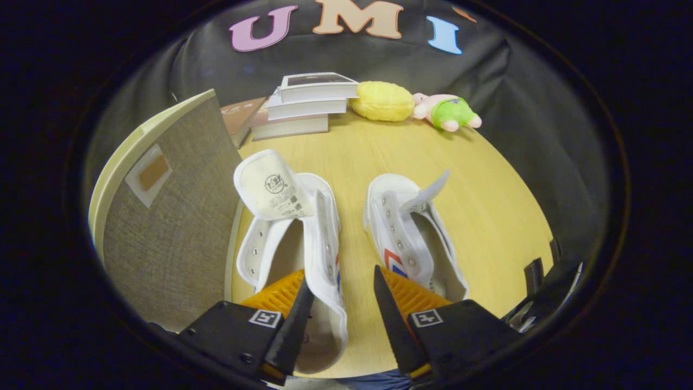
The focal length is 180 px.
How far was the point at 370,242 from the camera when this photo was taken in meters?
0.207

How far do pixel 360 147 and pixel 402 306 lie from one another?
304 mm

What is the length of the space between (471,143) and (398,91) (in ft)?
0.846

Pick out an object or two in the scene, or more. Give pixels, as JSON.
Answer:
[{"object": "storage box", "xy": [168, 216]}]

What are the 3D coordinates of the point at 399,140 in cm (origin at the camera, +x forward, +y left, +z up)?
(34.4, -10.4, 14.9)

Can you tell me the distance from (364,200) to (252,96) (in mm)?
763

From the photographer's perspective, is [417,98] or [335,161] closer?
[335,161]

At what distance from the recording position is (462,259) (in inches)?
7.84

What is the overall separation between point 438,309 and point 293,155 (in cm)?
31.5

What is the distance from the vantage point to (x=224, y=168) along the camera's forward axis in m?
0.169

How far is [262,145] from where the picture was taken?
1.009ft

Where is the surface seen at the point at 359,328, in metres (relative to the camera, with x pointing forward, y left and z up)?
(0.145, -0.010, -0.157)

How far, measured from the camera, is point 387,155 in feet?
1.023

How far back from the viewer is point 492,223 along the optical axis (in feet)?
0.774

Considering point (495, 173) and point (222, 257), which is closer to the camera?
point (222, 257)

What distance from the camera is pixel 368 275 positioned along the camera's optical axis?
0.186m

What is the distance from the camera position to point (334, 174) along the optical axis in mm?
275

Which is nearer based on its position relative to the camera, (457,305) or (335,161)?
(457,305)
